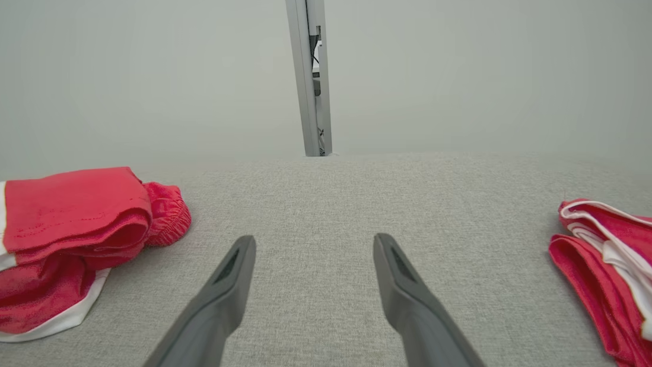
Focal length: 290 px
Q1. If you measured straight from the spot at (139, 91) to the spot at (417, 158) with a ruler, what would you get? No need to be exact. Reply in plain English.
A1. ~60 centimetres

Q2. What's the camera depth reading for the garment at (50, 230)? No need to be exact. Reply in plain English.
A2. Close to 17 centimetres.

